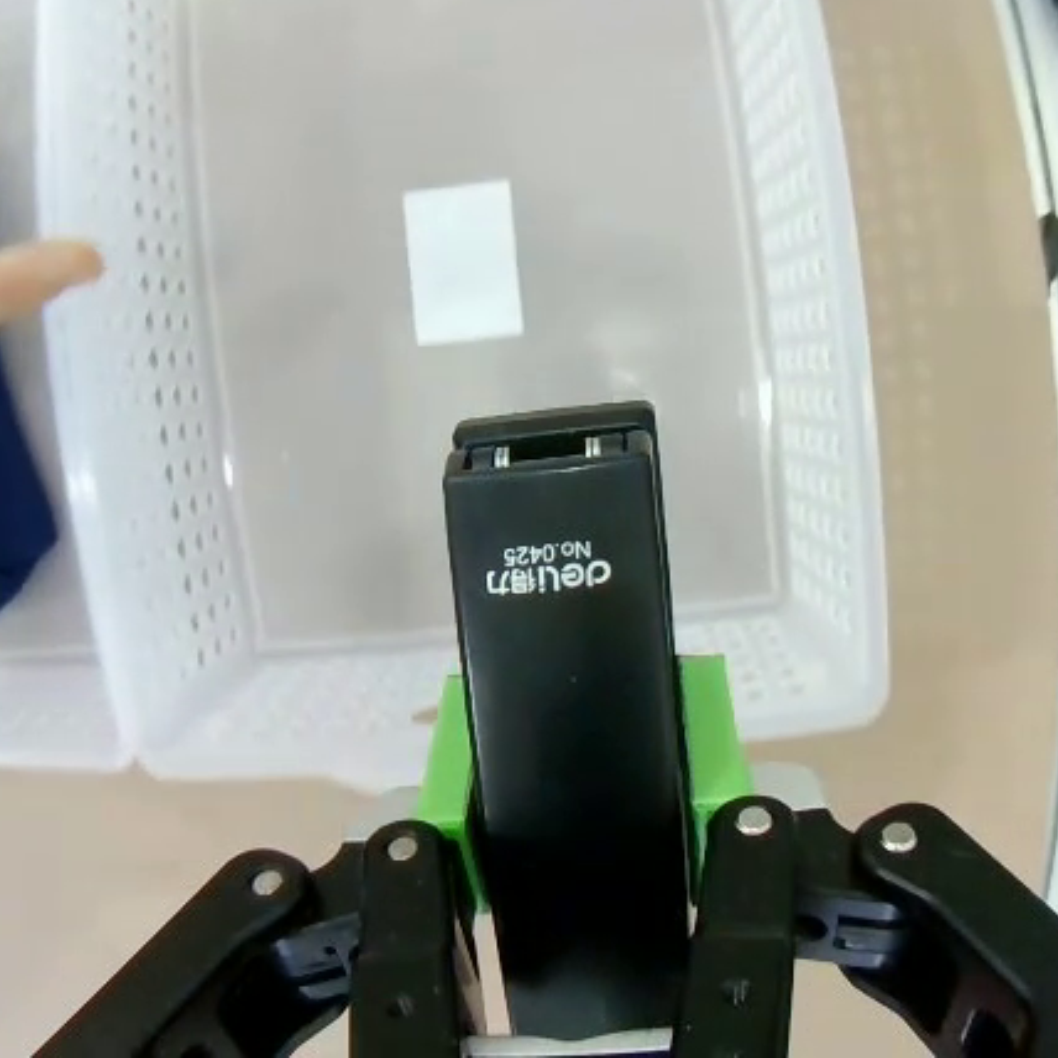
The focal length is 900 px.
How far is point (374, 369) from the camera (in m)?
0.296
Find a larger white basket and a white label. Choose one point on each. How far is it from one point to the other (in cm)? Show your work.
Larger white basket: at (285, 55), depth ≈ 28.4 cm
White label: at (456, 228), depth ≈ 28.7 cm
Difference across the image ≈ 8.9 cm
Depth difference = 28.7 − 28.4 = 0.3 cm
Distance = √(difference across the image² + depth difference²) = √(8.9² + 0.3²) = 8.9 cm
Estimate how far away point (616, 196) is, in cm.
28.1
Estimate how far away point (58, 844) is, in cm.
33.7
